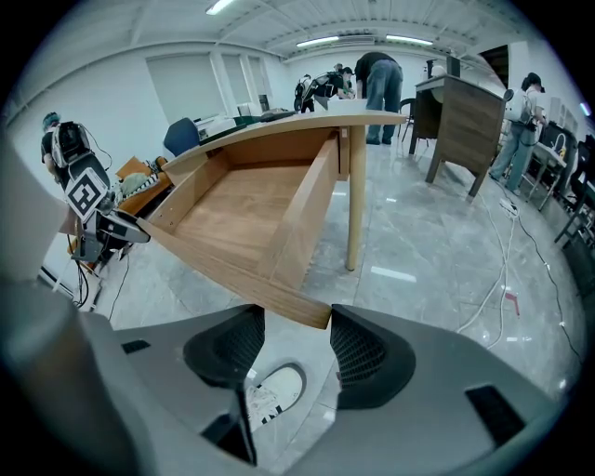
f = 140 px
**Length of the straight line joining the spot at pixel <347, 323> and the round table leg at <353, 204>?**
~30.4cm

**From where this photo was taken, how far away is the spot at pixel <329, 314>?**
~7.9cm

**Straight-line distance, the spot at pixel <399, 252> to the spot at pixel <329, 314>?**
~55.3cm

